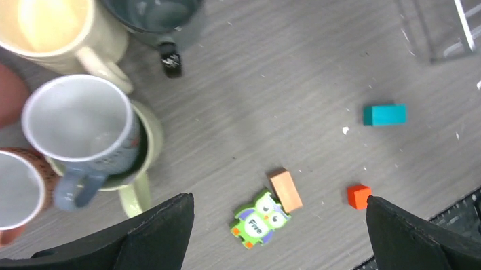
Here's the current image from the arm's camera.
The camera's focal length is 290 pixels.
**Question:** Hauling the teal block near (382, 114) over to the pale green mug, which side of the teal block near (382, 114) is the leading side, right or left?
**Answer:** Left

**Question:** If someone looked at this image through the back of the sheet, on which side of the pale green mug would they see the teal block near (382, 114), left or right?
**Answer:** Left

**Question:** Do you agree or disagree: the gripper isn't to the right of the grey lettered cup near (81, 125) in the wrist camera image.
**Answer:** Disagree

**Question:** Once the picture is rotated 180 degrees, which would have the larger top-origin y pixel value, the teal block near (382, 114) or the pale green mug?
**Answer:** The teal block

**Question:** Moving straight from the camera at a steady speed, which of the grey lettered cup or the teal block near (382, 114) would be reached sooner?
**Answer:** The grey lettered cup

